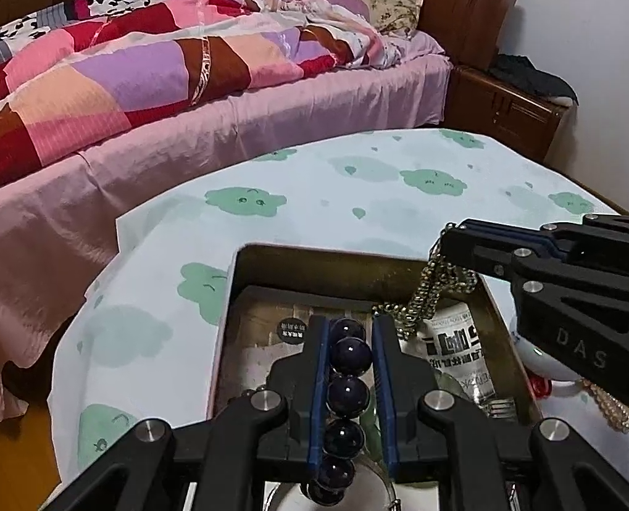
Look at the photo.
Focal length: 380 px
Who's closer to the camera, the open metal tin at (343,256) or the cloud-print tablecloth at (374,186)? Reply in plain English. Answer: Of the open metal tin at (343,256) and the cloud-print tablecloth at (374,186), the shallower in depth is the open metal tin.
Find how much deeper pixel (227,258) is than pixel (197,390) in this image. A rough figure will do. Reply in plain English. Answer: Measured from the camera, pixel (227,258) sits behind pixel (197,390) by 73 millimetres.
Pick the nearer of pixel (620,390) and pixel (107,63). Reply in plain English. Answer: In the depth comparison of pixel (620,390) and pixel (107,63), the closer one is pixel (620,390).
